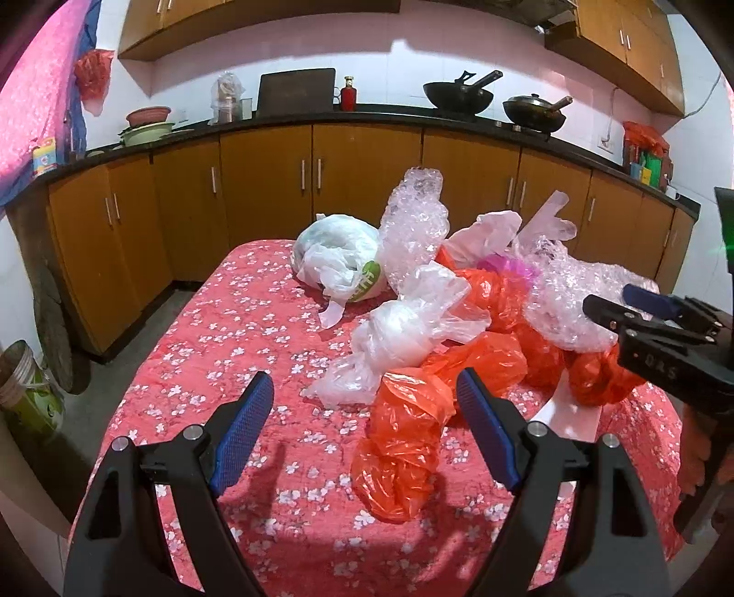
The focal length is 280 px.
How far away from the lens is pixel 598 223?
93.2 centimetres

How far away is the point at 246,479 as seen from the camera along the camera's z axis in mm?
134

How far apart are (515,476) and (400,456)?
0.264 ft

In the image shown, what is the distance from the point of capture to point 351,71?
113.6cm

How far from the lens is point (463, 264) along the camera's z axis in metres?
0.276

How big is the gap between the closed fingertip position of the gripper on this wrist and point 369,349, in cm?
5.6

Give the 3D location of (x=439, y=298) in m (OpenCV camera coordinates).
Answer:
(0.050, 0.000, 0.187)

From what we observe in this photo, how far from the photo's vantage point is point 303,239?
1.019 ft

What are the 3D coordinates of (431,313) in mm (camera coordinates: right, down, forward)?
(44, 10, 186)

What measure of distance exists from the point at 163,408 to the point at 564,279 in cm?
32.2

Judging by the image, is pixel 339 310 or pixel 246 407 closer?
pixel 246 407

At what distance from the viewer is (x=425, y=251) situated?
214mm

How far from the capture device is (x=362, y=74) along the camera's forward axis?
3.755 ft

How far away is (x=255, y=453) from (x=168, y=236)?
1.314 m

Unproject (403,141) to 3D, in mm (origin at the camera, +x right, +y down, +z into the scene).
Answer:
(129, -540, 862)

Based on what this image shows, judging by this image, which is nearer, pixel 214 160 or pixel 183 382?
pixel 183 382

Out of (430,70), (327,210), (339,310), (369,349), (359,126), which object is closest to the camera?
(369,349)

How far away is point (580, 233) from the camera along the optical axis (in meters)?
0.971

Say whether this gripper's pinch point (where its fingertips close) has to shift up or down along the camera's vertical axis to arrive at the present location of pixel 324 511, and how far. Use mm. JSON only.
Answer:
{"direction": "down", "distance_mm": 85}

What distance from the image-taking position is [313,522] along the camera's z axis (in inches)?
4.60

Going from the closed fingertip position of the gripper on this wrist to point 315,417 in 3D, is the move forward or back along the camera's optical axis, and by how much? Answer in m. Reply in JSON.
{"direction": "forward", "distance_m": 0.052}

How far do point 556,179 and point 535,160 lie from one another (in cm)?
12.8

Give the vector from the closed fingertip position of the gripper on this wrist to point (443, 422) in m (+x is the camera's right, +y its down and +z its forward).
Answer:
(0.042, 0.032, 0.008)

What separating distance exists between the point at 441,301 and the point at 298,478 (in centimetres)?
14.8

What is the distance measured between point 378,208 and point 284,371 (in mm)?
875

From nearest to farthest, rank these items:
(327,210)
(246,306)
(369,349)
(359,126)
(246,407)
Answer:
(246,407) → (369,349) → (246,306) → (359,126) → (327,210)

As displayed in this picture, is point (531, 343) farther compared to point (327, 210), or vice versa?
point (327, 210)
